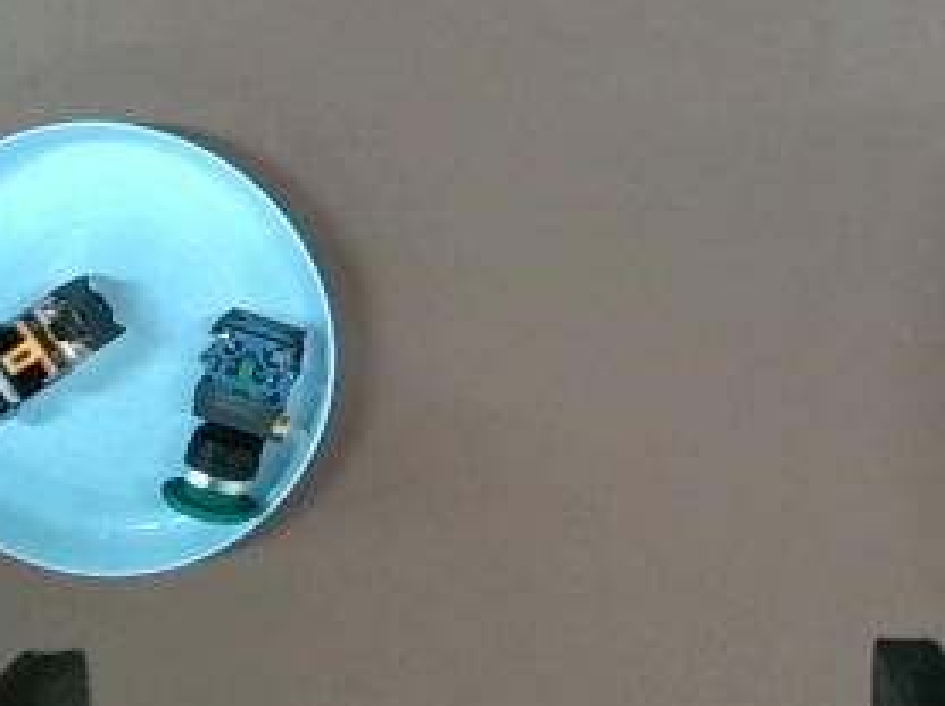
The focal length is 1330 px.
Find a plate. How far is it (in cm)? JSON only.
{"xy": [127, 206], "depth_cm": 53.2}
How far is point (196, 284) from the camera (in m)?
0.537
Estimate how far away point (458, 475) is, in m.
0.549
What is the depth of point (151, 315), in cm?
53.8
